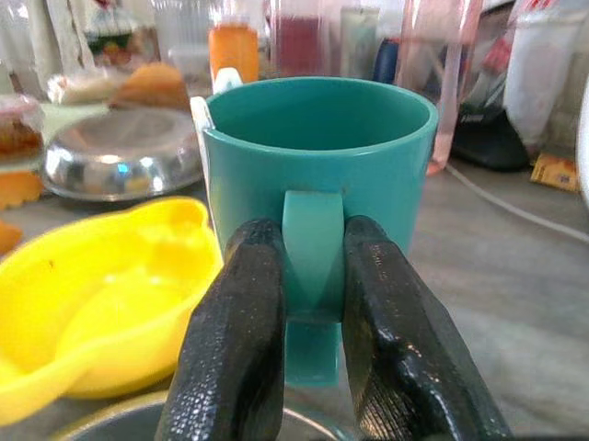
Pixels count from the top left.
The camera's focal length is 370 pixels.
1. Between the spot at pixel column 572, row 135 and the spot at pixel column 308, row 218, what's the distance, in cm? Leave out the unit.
46.8
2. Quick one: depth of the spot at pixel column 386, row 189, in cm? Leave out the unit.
9.8
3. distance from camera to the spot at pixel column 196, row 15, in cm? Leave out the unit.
69.4
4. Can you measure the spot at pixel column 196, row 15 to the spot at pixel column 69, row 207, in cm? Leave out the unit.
50.4
